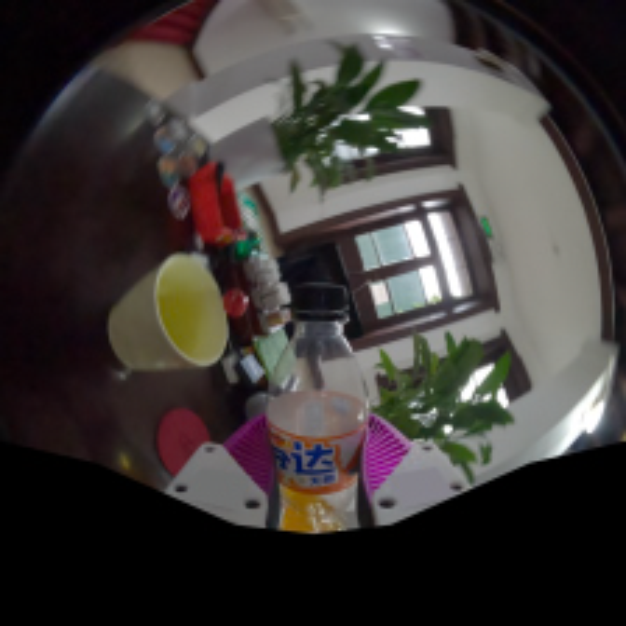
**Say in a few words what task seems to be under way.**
Pouring a drink into a cup

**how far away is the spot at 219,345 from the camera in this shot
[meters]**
0.21 metres

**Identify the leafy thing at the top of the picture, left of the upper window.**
It is a green potted plant.

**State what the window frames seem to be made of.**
The window frames seem to be made of dark brown wood.

